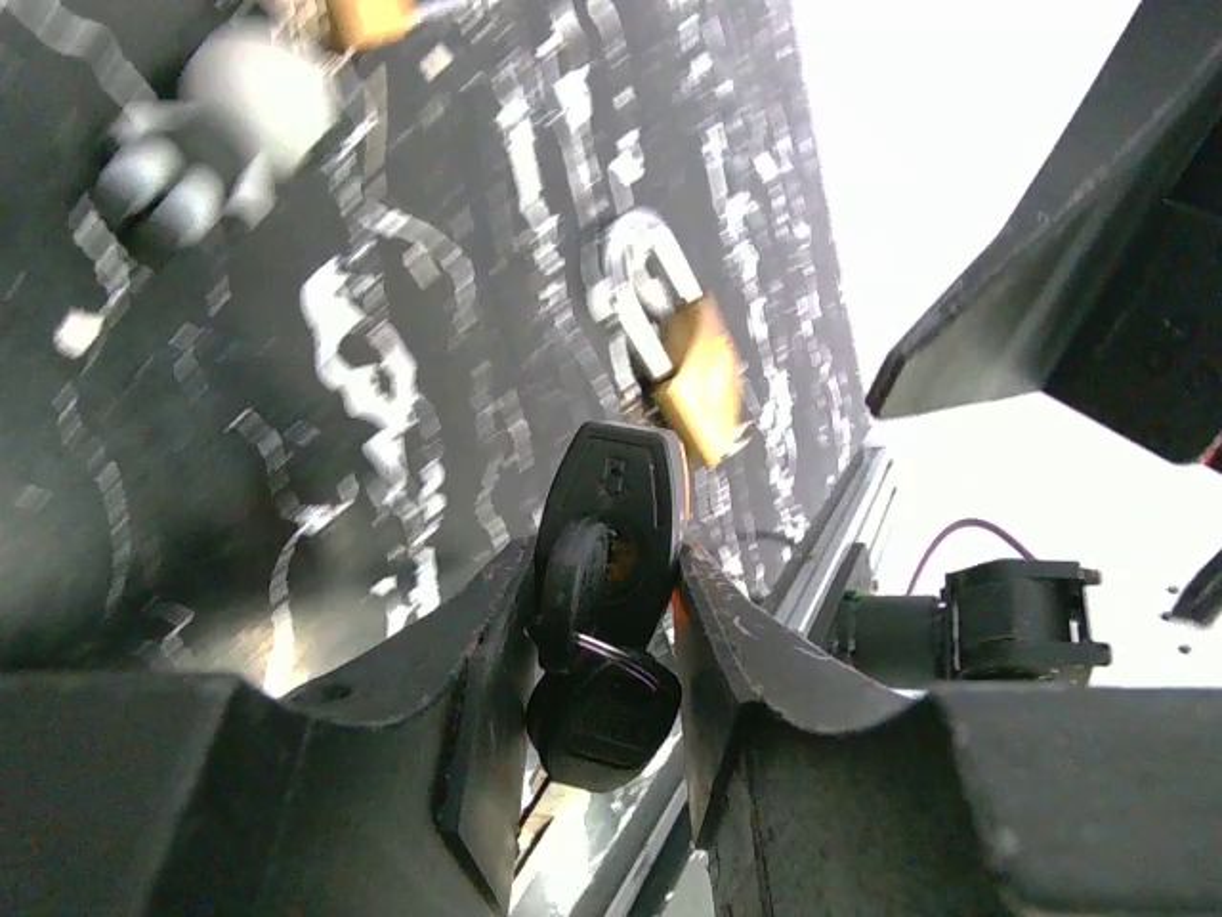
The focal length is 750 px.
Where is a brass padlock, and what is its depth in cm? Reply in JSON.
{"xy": [690, 362], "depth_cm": 31.3}
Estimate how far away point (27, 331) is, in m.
0.120
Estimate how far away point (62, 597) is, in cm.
12.0
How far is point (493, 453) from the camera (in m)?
0.219
